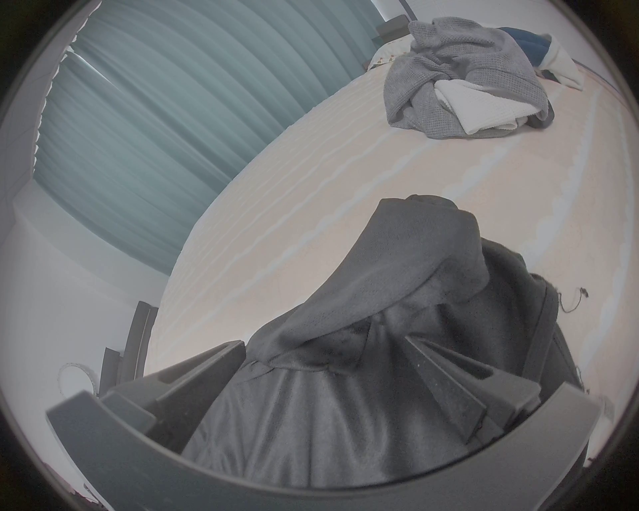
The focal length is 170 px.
Q1. How far does the camera sit from point (212,188)? I need it in m. Format: JSON
A1. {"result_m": 1.252}

Q2. From where this photo was taken, how far away is point (172,171)? I need it in m. Format: JSON
A2. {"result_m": 1.033}

Q3. What depth does the camera see point (257,146) at? I need it in m. Format: JSON
A3. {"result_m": 1.108}

Q4. closest to cam between point (211,238) and point (355,204)? Format: JSON
A4. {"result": "point (355,204)"}

